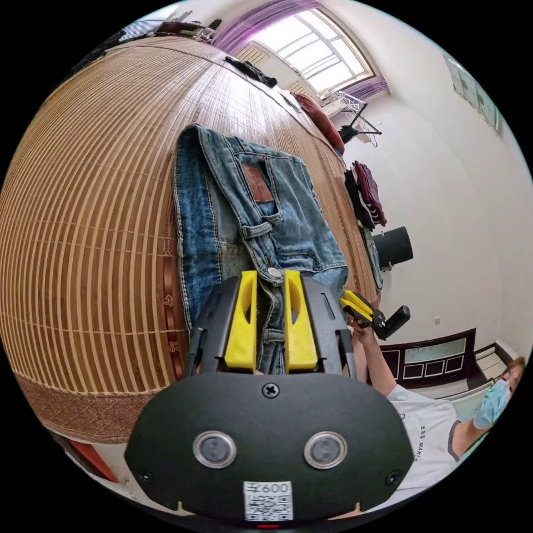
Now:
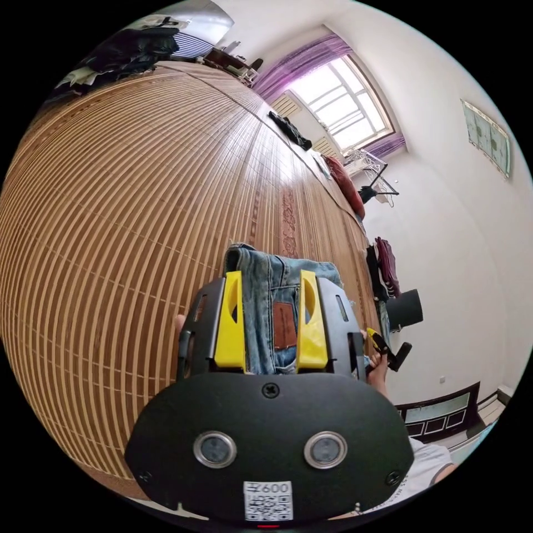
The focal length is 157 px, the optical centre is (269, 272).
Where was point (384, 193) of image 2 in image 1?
[366, 132]
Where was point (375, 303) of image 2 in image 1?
[360, 230]
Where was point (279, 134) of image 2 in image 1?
[234, 70]
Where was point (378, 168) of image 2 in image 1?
[358, 107]
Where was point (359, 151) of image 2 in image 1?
[337, 93]
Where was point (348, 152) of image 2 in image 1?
[325, 95]
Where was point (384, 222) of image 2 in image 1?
[368, 162]
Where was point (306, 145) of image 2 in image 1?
[271, 83]
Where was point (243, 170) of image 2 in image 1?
[184, 92]
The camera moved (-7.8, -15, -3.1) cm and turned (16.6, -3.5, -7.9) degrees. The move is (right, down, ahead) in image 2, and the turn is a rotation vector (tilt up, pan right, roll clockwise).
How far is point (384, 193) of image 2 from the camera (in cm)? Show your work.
Same point in image 1: (366, 132)
Lens distortion: too large to triangulate
Depth ≈ 270.0 cm
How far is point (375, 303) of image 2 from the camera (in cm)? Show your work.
Same point in image 1: (360, 230)
Lens distortion: too large to triangulate
Depth ≈ 96.1 cm
